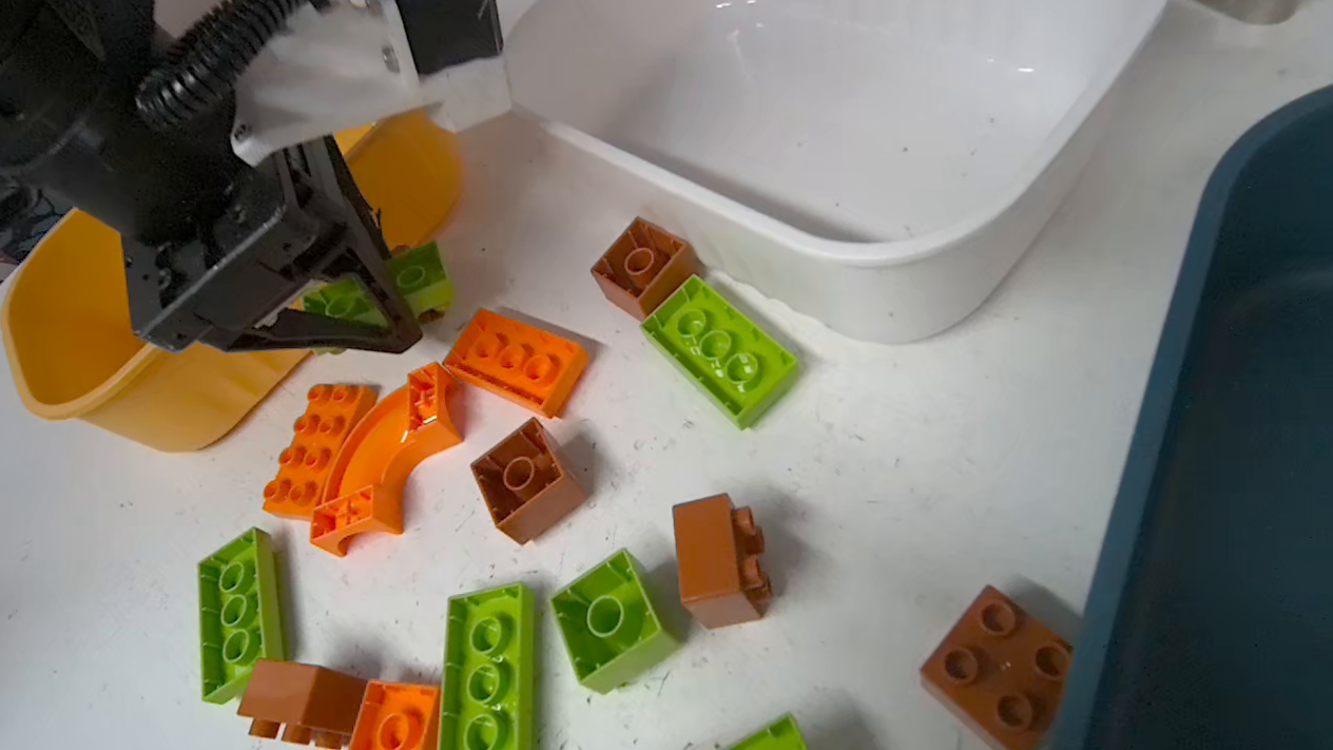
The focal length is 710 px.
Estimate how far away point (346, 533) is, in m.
0.299
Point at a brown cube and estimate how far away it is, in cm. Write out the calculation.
Position in the image: (1000, 664)
Edge pixels: (966, 723), (1044, 627)
Apparent span = √((1044 − 966)² + (723 − 627)²) = 124 px
Physical span ≈ 3.3 cm
Depth = focal length × physical span / apparent span = 710 × 3.3 / 124 = 18.9 cm
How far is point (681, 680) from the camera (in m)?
0.240
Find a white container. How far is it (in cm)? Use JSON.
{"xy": [831, 47], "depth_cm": 34.4}
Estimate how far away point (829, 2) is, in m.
0.346
